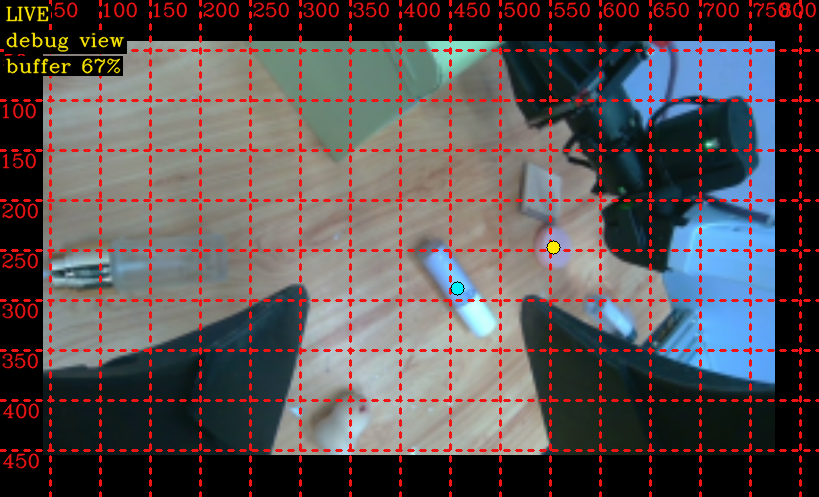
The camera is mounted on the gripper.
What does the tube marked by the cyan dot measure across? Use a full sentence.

The breadth of the tube marked by the cyan dot is about 3.2 centimetres.

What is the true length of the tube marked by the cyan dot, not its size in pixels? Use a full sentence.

The estimated length of the tube marked by the cyan dot is 12.1 centimetres.

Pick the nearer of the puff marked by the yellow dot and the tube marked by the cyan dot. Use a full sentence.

Of the puff marked by the yellow dot and the tube marked by the cyan dot, the lower depth value goes to the tube.

